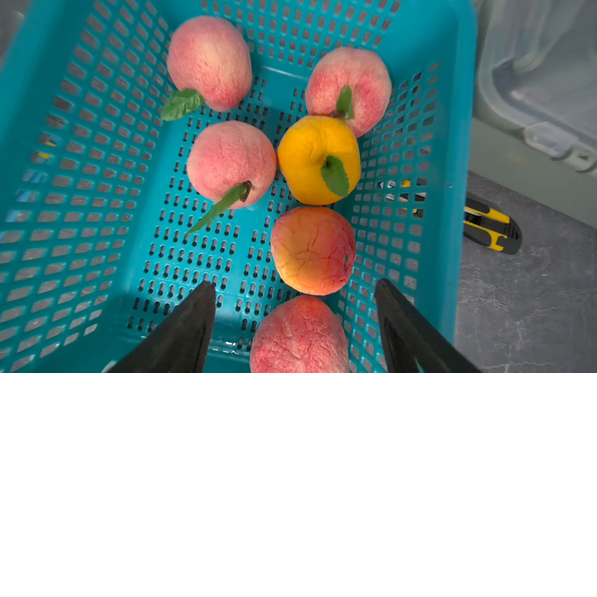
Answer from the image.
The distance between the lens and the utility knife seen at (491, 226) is nine inches.
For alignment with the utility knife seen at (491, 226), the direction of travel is right.
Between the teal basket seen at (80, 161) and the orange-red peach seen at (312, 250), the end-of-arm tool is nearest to the orange-red peach.
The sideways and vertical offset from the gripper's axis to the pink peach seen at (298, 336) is zero inches to the right and three inches down.
